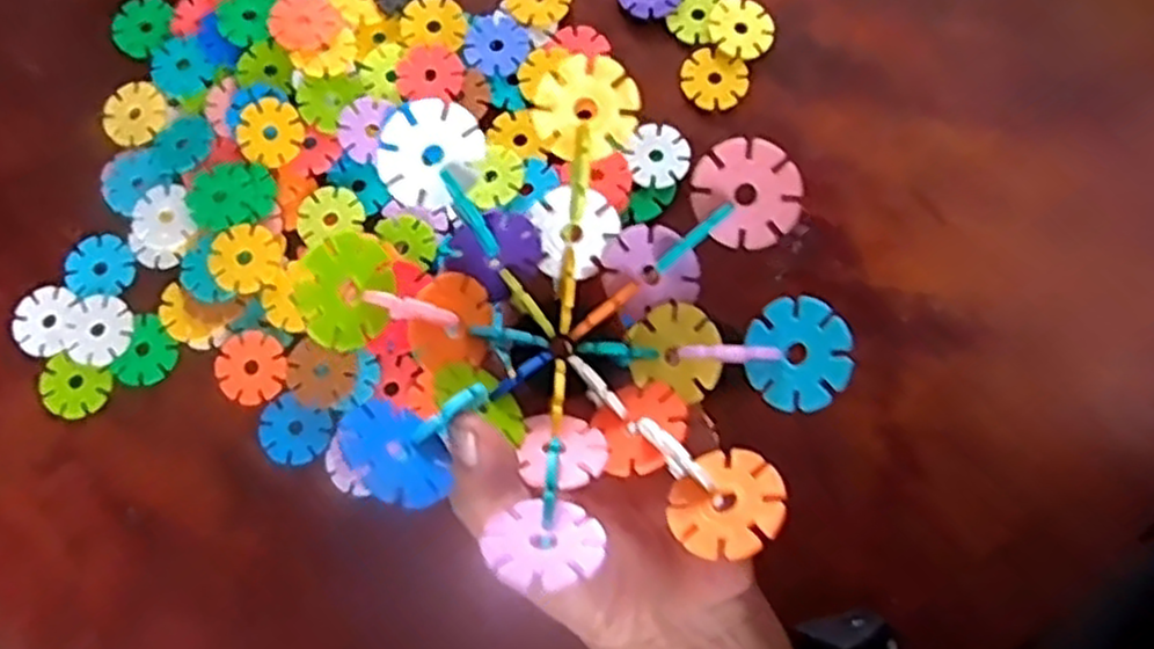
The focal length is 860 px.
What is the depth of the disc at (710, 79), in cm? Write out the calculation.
Endpoints: (679, 78), (749, 78)
Physical size ≈ 3.4 cm
Apparent size = 749 - 679 = 70 px
Distance from the camera = focal length * physical size / apparent size = 860 * 3.4 / 70 = 41.8 cm
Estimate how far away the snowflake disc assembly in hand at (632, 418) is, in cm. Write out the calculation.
Endpoints: (755, 140), (523, 584)
Physical size ≈ 14.7 cm
Apparent size = sqrt((755 - 523)^2 + (584 - 140)^2) = 501 px
Distance from the camera = focal length * physical size / apparent size = 860 * 14.7 / 501 = 25.2 cm
